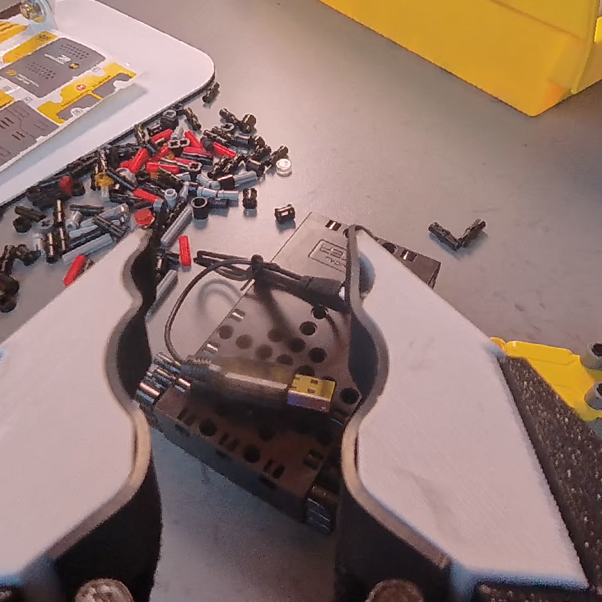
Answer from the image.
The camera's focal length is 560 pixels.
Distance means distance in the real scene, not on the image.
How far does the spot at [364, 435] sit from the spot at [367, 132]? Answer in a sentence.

The spot at [367, 132] and the spot at [364, 435] are 25.2 cm apart.

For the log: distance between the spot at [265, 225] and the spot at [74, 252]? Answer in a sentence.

The direct distance between the spot at [265, 225] and the spot at [74, 252] works out to 8.8 cm.

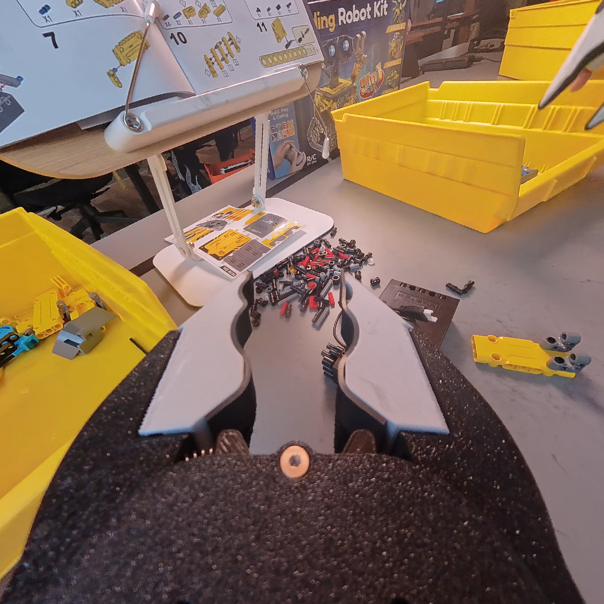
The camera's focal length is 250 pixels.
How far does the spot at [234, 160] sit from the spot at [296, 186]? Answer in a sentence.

The spot at [296, 186] and the spot at [234, 160] are 188.5 cm apart.

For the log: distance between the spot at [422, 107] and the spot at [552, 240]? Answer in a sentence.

The direct distance between the spot at [422, 107] and the spot at [552, 240] works out to 34.9 cm.

